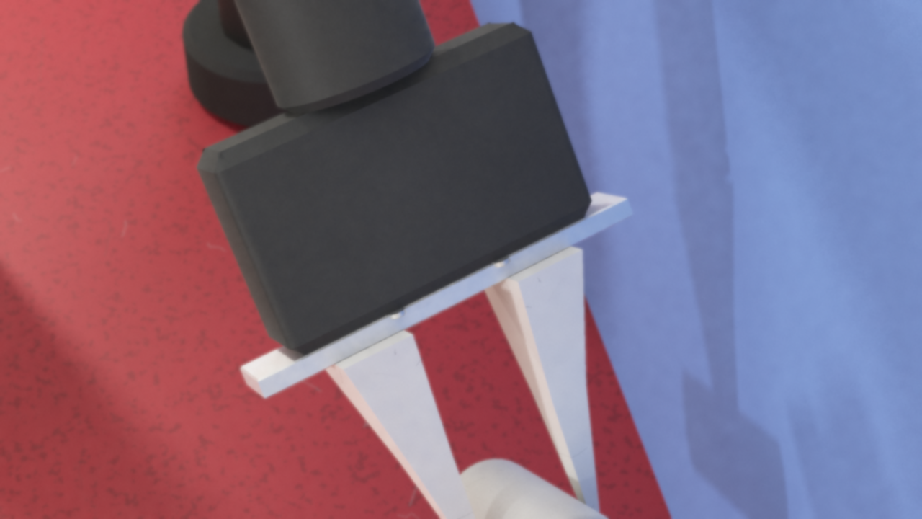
Question: For this photo, is the spot at pixel 423,503 or the spot at pixel 131,264 closer to the camera?
Answer: the spot at pixel 423,503

Question: Which is farther out, the spot at pixel 256,71 or the spot at pixel 367,305?
Answer: the spot at pixel 256,71

Question: Using depth, how far is the spot at pixel 46,264 from the spot at pixel 367,305 in mm?
Answer: 318 mm

Question: Is the spot at pixel 377,271 less than 200 mm away from where the picture was taken? Write 1 for yes and 0 for no.
Answer: 0

Question: How far is the spot at pixel 46,264 from where the picture was taken in mm?
Answer: 711 mm

Question: What is the depth value of the spot at pixel 485,515 in mm?
Answer: 481 mm

